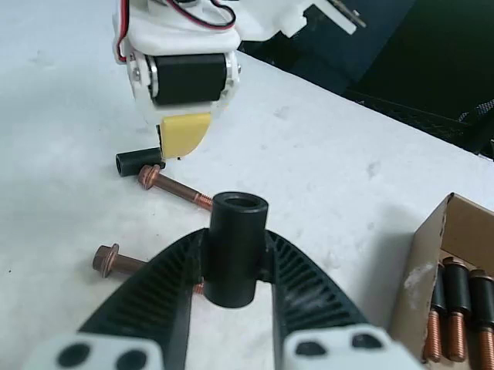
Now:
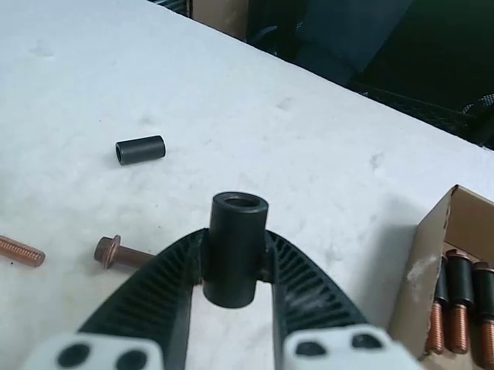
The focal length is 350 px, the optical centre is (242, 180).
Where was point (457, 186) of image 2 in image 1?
[452, 194]
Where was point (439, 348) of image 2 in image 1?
[436, 356]
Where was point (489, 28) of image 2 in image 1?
[483, 37]
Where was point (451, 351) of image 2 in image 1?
[449, 359]
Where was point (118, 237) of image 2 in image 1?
[116, 245]
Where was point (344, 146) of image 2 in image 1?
[341, 154]
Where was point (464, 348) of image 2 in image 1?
[461, 356]
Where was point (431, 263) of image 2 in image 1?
[427, 270]
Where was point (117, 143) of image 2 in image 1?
[117, 155]
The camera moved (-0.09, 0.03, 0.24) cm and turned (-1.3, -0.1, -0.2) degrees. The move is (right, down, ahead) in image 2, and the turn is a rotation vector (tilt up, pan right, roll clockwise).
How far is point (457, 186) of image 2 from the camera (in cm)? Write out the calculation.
Match in image 1: (452, 194)
Lens distortion: small
Corrected for the turn = (452, 194) rotated by (1.3, 0.1, 0.2) degrees = (453, 187)
Disparity in x = 453 - 457 = -4 px, too small to triangulate
Depth ≈ 25.1 cm
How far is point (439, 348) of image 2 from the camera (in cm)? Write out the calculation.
Match in image 1: (436, 356)
Lens distortion: small
Corrected for the turn = (436, 356) rotated by (1.3, 0.1, 0.2) degrees = (434, 347)
Disparity in x = 434 - 439 = -5 px, too small to triangulate
Depth ≈ 20.6 cm
